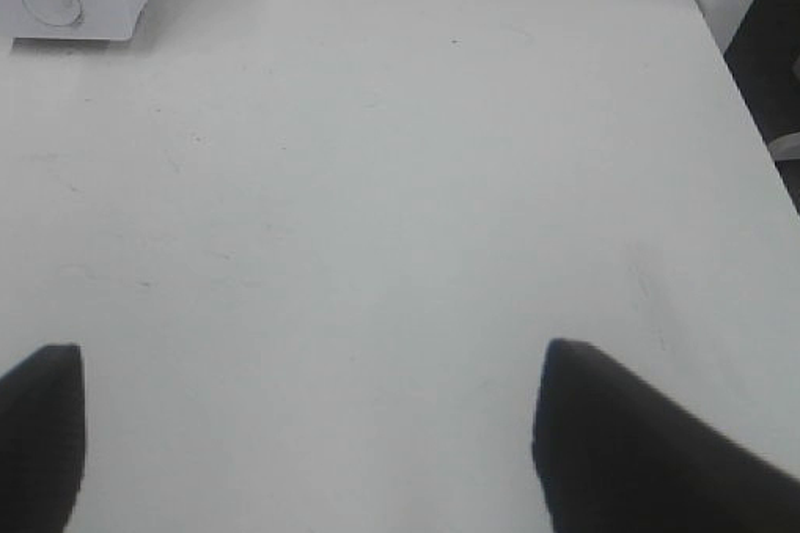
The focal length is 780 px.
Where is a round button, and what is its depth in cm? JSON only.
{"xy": [51, 0], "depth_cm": 49.8}
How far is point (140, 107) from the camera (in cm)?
50.4
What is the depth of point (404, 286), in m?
0.416
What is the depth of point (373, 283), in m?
0.417
